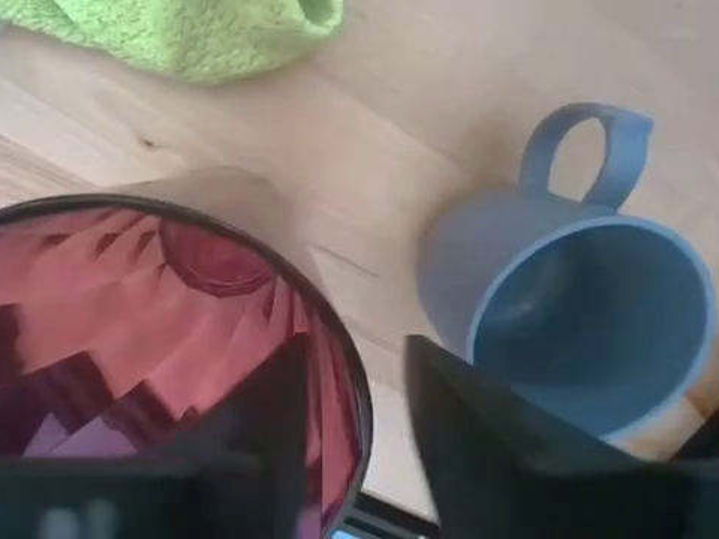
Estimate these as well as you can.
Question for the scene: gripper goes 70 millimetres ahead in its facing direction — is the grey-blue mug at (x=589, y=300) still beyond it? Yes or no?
yes
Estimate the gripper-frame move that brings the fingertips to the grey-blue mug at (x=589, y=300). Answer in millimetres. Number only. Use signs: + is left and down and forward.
[-112, 35, 105]
